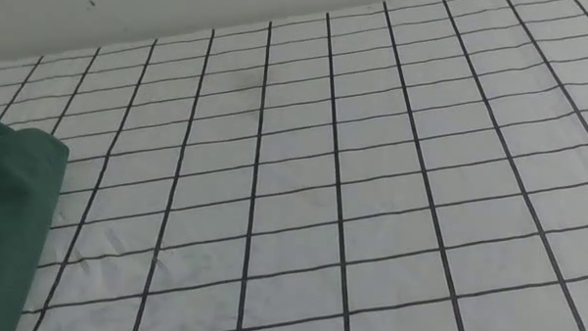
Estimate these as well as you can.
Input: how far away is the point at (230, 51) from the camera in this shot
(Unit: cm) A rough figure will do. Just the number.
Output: 71
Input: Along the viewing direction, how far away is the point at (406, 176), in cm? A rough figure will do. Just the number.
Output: 49
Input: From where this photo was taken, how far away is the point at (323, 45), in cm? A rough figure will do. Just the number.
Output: 69
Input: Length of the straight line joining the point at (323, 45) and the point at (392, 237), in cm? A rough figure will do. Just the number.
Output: 29
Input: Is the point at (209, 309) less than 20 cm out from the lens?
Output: No.
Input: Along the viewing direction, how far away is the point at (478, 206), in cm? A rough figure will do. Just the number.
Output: 45
